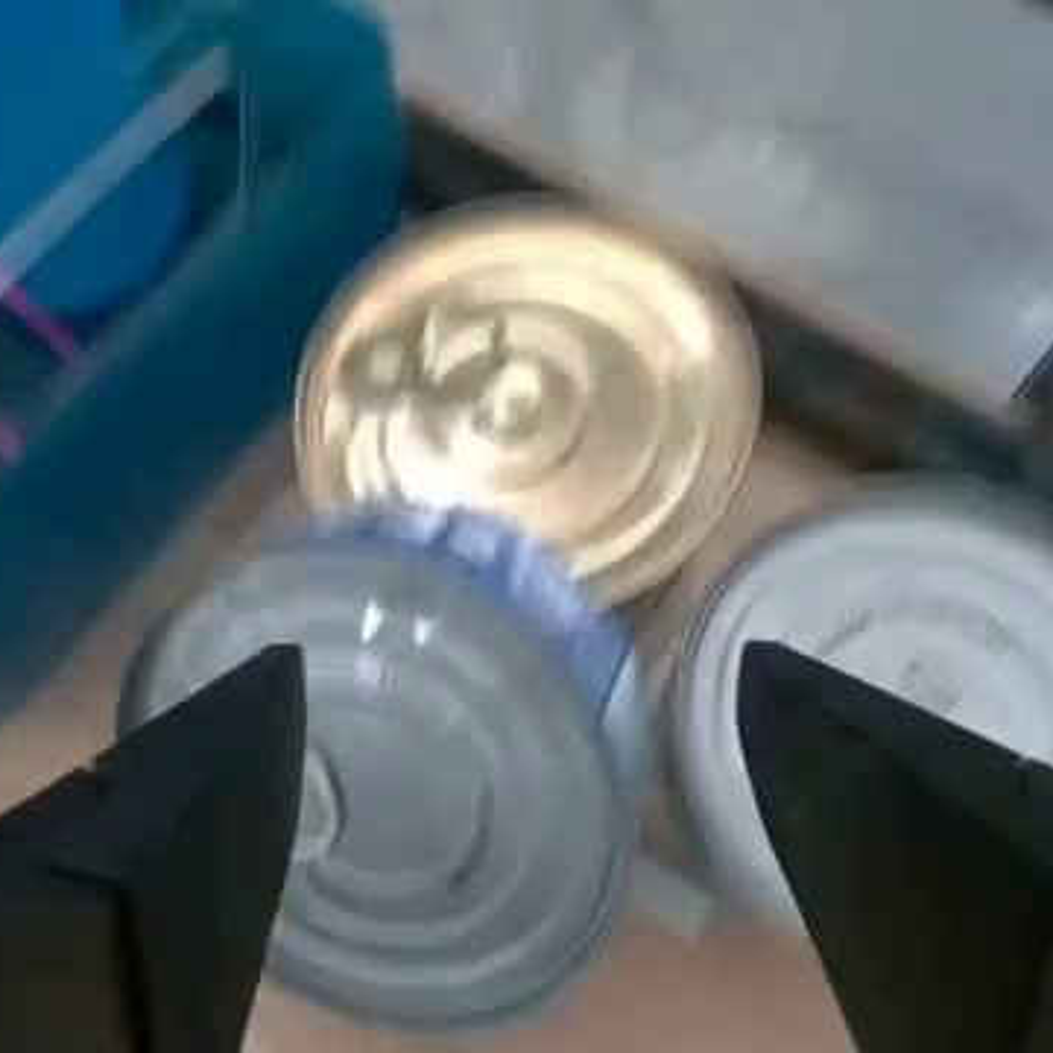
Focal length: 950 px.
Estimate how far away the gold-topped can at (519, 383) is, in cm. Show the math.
Real span: about 8.6 cm
Opposite edges: (322, 318), (746, 459)
Span in the image = sqrt((746 - 322)^2 + (459 - 318)^2) = 447 px
Distance from the camera = focal length * real span / span in the image = 950 * 8.6 / 447 = 18.3 cm
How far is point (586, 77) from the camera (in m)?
0.27
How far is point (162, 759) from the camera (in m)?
0.08
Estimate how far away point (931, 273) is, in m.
0.23
